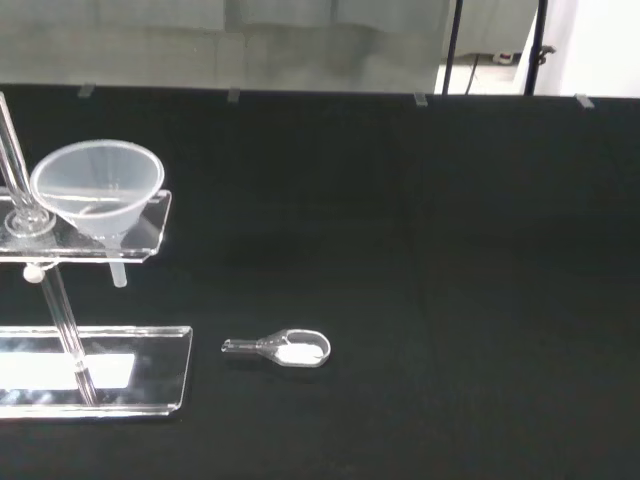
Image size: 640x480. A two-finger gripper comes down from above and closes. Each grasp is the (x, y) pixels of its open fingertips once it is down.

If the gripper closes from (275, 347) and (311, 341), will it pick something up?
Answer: No

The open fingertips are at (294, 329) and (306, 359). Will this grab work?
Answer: Yes

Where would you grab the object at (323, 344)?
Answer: [[319, 377], [322, 324]]

